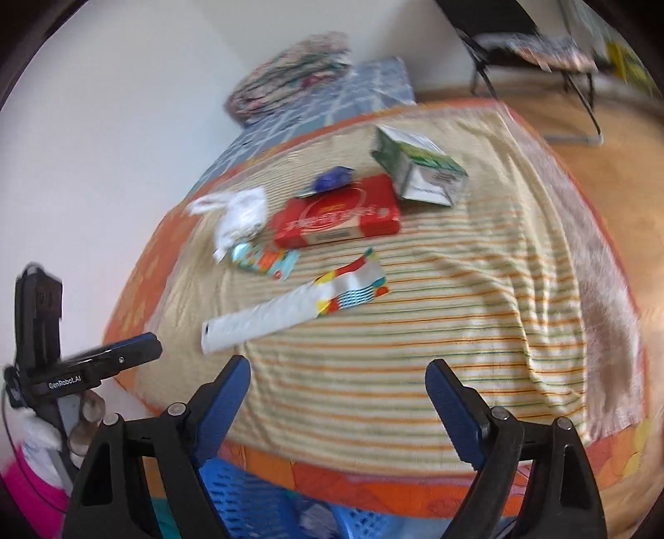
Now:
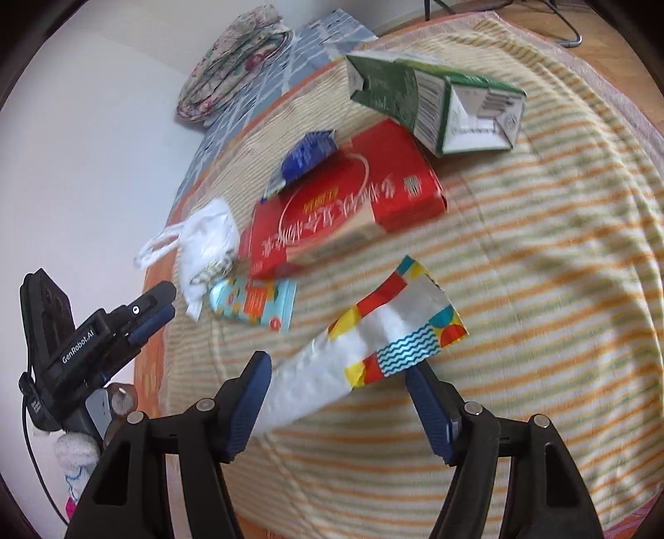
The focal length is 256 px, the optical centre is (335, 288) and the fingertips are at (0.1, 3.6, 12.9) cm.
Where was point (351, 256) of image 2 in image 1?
[339, 245]
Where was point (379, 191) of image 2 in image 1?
[365, 211]
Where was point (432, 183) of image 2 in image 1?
[394, 213]
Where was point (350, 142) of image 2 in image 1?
[360, 180]
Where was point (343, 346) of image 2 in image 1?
[320, 290]
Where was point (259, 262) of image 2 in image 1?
[282, 233]
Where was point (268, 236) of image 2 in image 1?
[293, 219]
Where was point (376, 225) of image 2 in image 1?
[358, 230]
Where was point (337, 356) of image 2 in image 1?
[315, 294]
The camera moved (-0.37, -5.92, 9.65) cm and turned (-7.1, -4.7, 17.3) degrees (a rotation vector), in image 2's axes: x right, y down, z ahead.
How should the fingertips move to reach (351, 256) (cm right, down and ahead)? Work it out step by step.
In image 1: (339, 245)
Lens distortion: small
Without the rotation = (339, 245) rotated by (7.1, 4.7, -17.3) degrees = (342, 209)
Disparity in y = 209 - 256 = -47 px
Pixels from centre = 209 - 288 = -79 px
Depth = (focal length * move down - pixels from centre * move ahead) / disparity = (256 * (-5.92) - (-79) * 9.65) / (-47) = (-1515.52 - (-762.35)) / (-47) = -753.17 / (-47) = 16.0 cm
Right of the camera = (x - centre x) * depth / focal length = (351 - 335) * 16.0 / 256 = 1.0 cm
Down from the camera = (y - centre y) * depth / focal length = (256 - 288) * 16.0 / 256 = -2.0 cm
From the fingertips = (right, down, depth) - fingertips = (1.0, -2.0, 16.0) - (0.1, 3.6, 12.9) = (0.9, -5.6, 3.1) cm
Between the fingers? no
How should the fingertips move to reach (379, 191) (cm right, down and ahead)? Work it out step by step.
In image 1: (365, 211)
Lens distortion: small
Without the rotation = (365, 211) rotated by (7.1, 4.7, -17.3) degrees = (357, 165)
Disparity in y = 165 - 191 = -26 px
Pixels from centre = 165 - 288 = -123 px
Depth = (focal length * move down - pixels from centre * move ahead) / disparity = (256 * (-5.92) - (-123) * 9.65) / (-26) = (-1515.52 - (-1186.95)) / (-26) = -328.57 / (-26) = 12.6 cm
Right of the camera ≈ 2.3 cm
Down from the camera ≈ -5.1 cm
From the fingertips = (right, down, depth) - fingertips = (2.3, -5.1, 12.6) - (0.1, 3.6, 12.9) = (2.2, -8.7, -0.3) cm
Between the fingers? no
